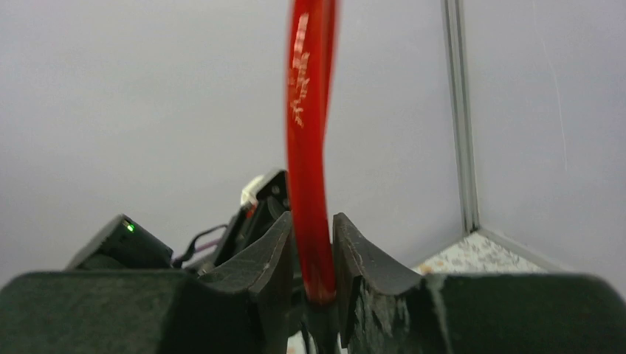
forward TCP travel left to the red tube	0.6 inches
